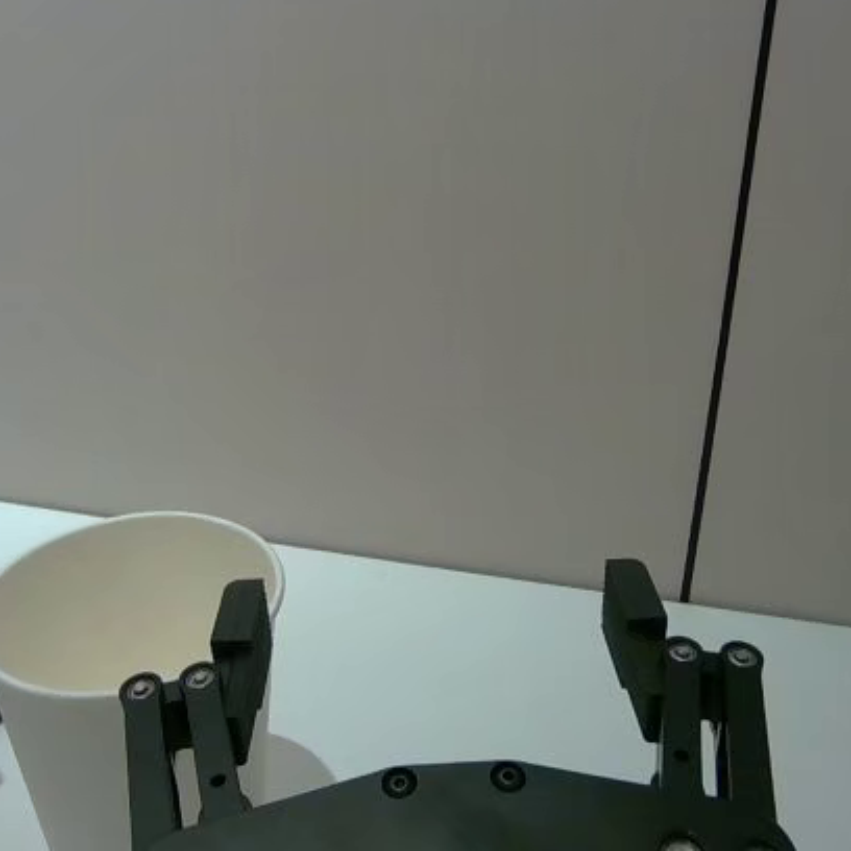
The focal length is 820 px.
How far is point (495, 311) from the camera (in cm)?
38.8
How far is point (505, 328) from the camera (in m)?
0.390
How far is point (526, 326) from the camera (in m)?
0.387
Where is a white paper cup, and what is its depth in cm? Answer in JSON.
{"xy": [109, 601], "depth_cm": 27.6}
